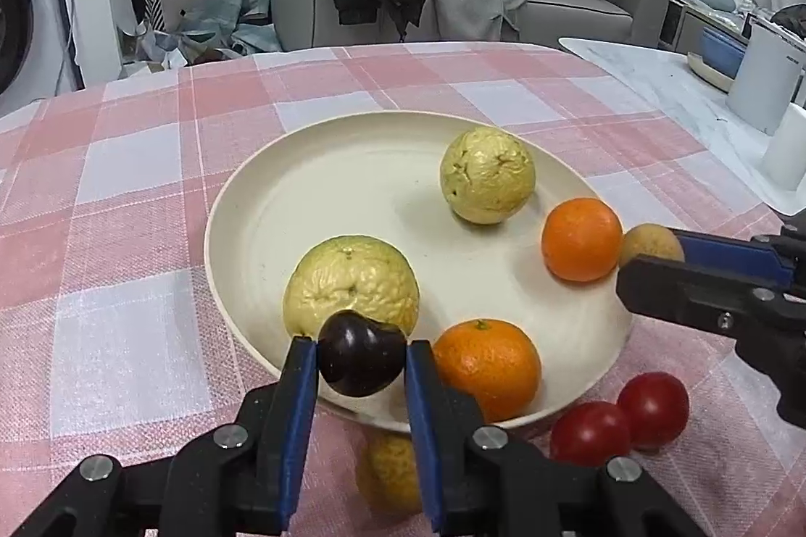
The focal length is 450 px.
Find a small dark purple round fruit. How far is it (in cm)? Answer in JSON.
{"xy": [358, 352], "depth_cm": 11.6}
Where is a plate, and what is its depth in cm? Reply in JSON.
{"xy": [354, 172], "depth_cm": 25.2}
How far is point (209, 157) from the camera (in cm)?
27.3
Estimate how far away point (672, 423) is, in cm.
12.6
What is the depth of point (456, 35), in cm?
107.3
